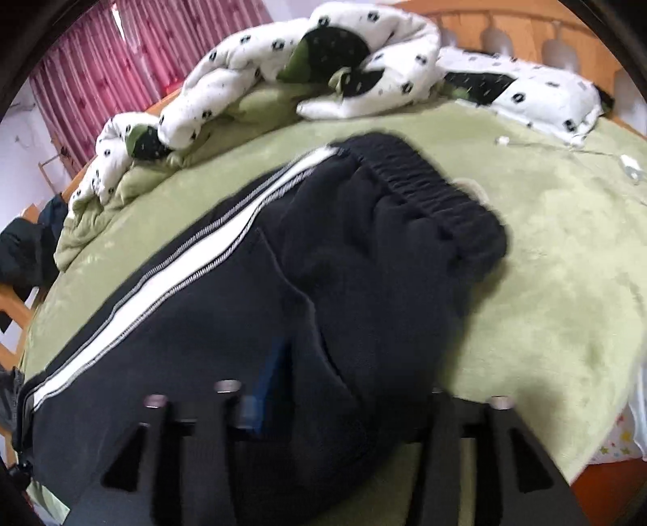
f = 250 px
| viewer distance to the point at (481, 102) | 13.8 inches |
| farther target (the point at (384, 141), the point at (141, 231)) | the point at (141, 231) |
| lens-to-point at (241, 266) distance | 6.6 inches |
| viewer distance to the point at (376, 244) | 5.3 inches |
